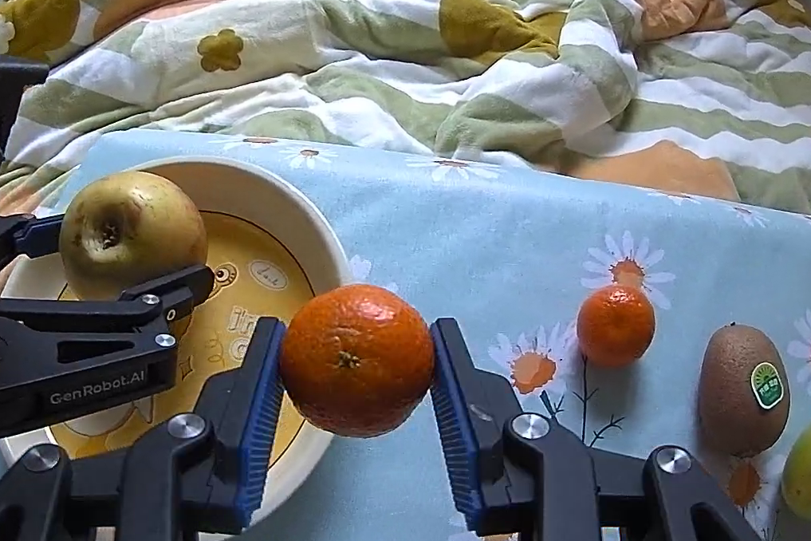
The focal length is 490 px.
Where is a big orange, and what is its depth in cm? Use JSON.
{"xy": [358, 358], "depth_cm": 9.9}
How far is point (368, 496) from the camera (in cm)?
18.5
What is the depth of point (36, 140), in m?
0.613
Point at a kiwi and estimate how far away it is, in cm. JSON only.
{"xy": [743, 402], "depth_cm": 14.9}
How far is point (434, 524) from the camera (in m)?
0.174
